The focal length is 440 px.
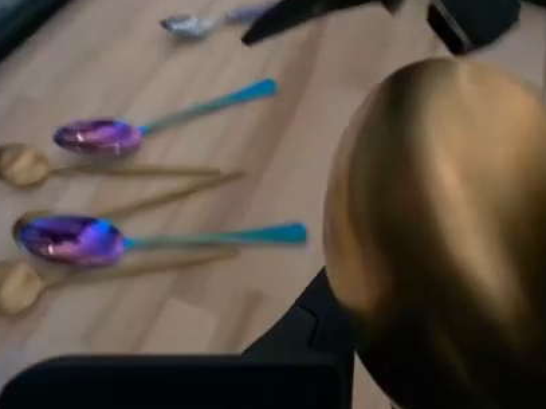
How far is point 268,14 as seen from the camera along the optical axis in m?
0.199

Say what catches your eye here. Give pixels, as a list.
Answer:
- gold spoon (475,238)

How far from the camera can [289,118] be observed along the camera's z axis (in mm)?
427

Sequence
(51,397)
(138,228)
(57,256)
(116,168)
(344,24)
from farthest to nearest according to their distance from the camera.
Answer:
1. (344,24)
2. (116,168)
3. (138,228)
4. (57,256)
5. (51,397)

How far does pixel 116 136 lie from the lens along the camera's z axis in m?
0.387

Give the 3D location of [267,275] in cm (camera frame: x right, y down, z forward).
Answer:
(-0.3, 5.6, 34.6)

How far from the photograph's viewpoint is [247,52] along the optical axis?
0.471 meters

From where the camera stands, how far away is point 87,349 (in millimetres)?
315

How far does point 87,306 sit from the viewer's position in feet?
1.084

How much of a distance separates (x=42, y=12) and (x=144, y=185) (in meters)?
0.237

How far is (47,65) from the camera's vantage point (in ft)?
1.464

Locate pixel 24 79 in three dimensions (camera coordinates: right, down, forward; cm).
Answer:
(-22.9, -11.7, 43.5)

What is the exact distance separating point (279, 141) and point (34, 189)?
0.207 metres

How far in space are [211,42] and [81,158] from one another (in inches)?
7.31

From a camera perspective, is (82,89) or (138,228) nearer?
(138,228)

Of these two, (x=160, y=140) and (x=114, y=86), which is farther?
(x=114, y=86)

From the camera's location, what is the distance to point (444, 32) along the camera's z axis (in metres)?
0.219

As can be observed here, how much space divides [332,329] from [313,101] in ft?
1.296
